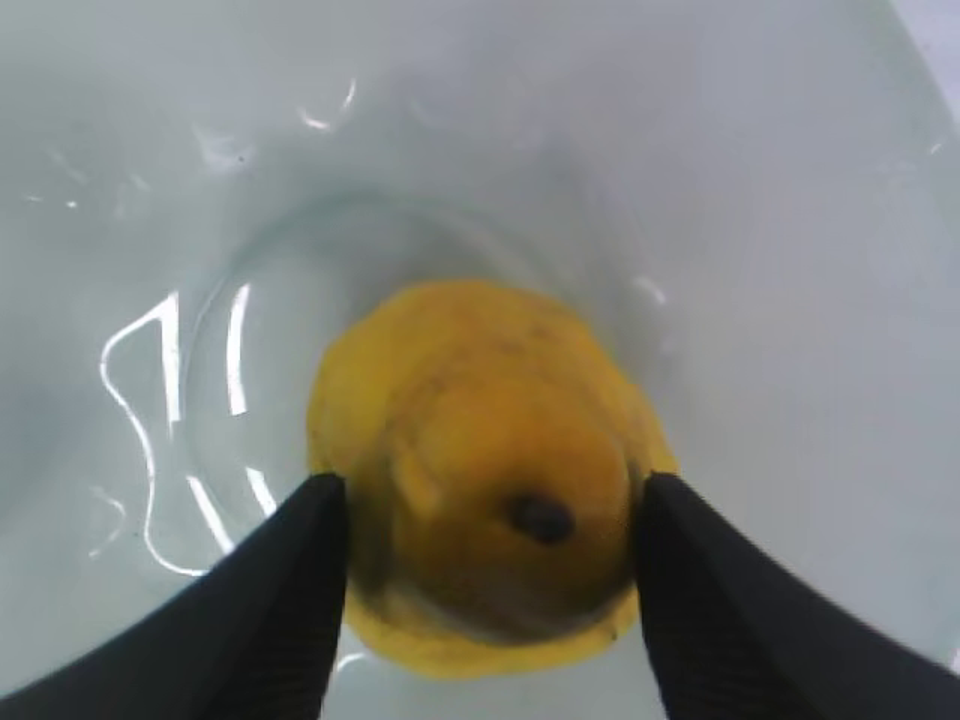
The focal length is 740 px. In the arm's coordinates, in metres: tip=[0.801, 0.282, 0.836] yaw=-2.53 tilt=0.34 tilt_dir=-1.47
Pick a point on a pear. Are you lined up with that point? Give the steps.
Pear: at (488, 486)
Going straight down, the gripper lands at: (494, 529)
Gap right in the picture ~ -0.004 m
Gap up in the picture ~ 0.013 m
Picture right, in the arm's axes = (cos(yaw), sin(yaw)) = (cos(-2.53), sin(-2.53)) = (-0.819, -0.574)
Picture up, in the arm's axes = (-sin(yaw), cos(yaw)) = (0.574, -0.819)
Move = gap right * picture right + gap up * picture up = -0.004 * (-0.819, -0.574) + 0.013 * (0.574, -0.819) = (0.011, -0.008) m
New position = tip + move = (0.801, 0.282) + (0.011, -0.008) = (0.812, 0.274) m
Length of the move = sqrt(0.011**2 + (-0.008)**2) = 0.014 m
Lined up (within 0.02 m)? 0.014 < 0.02, so yes
